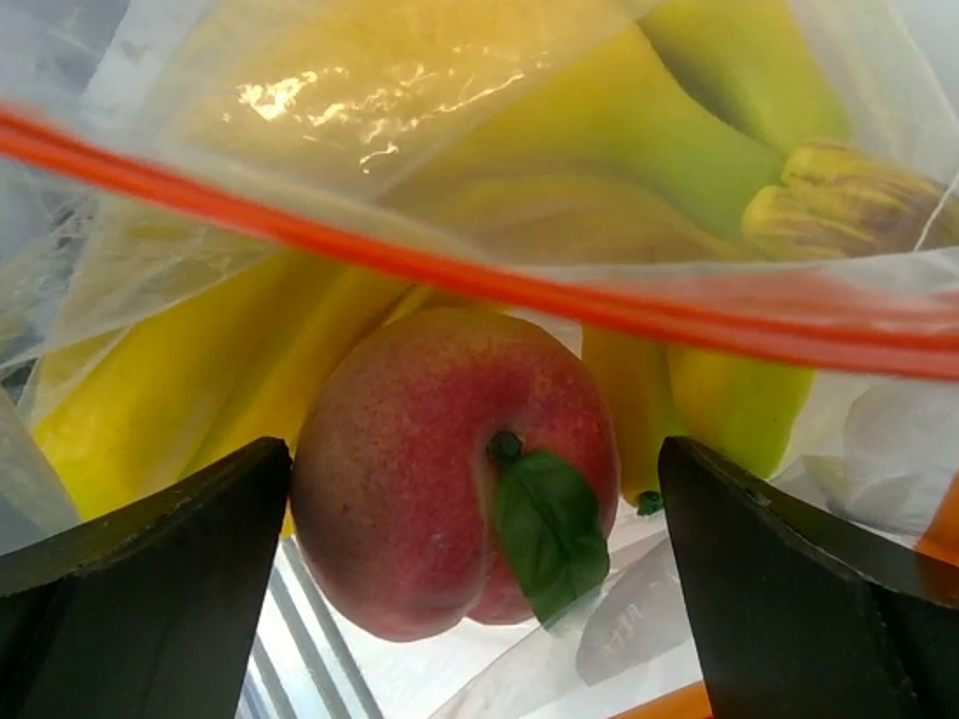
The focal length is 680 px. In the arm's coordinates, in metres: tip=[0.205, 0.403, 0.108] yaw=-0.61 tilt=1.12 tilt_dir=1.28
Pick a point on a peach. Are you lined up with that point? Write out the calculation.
Peach: at (446, 502)
Spot straight below the gripper: (473, 451)
Offset right in the picture ≈ 0.008 m (as if seen from straight overhead; perspective puts the point's pixel left of the landing spot)
Offset up in the picture ≈ -0.009 m
Picture right, in the arm's axes = (cos(yaw), sin(yaw)) = (cos(-0.61), sin(-0.61)) = (0.820, -0.573)
Picture up, in the arm's axes = (-sin(yaw), cos(yaw)) = (0.573, 0.820)
Move = offset right · picture right + offset up · picture up = 0.008 · (0.820, -0.573) + (-0.009) · (0.573, 0.820) = (0.001, -0.012) m
New position = tip + move = (0.205, 0.403) + (0.001, -0.012) = (0.206, 0.391) m
Distance to move = √(0.001² + (-0.012)²) = 0.012 m
Lined up (within 0.02 m)? 0.012 < 0.02, so yes
